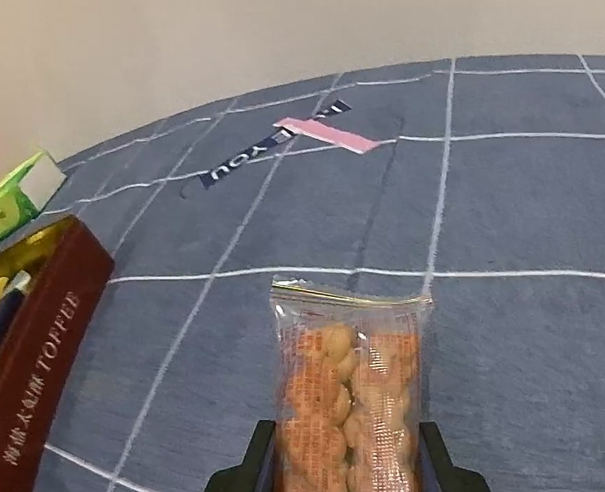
Prompt: Find which of the tabletop at pixel (560, 237) and the spot at (510, 133) lies farther from the camera. Return JSON.
Response: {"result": "spot at (510, 133)"}

Prompt: Does the tin at pixel (38, 394) or the biscuit pack at pixel (351, 429) sit farther from the camera? Return JSON.
Response: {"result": "tin"}

Prompt: How far away from the viewer does the spot at (345, 362) sit? Give it in centimetres. Return JSON.
Response: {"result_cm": 11.9}

Prompt: Are the camera and the spot at (330, 388) separated by more than 5cm? Return JSON.
Response: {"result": true}

Prompt: i need the depth for the spot at (484, 211)
Give it in centimetres. Return JSON.
Response: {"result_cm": 21.0}

Prompt: Determine whether the spot at (97, 42) is positioned at a distance of less than 40cm from the camera. Return JSON.
Response: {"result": false}

Prompt: how far between the tabletop at pixel (560, 237) and the tin at pixel (38, 394)
Give it in centimetres. Return JSON.
Response: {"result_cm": 29.2}

Prompt: what is distance of the spot at (460, 416) to the camera
Give it in centimetres. Return JSON.
Response: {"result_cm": 13.6}

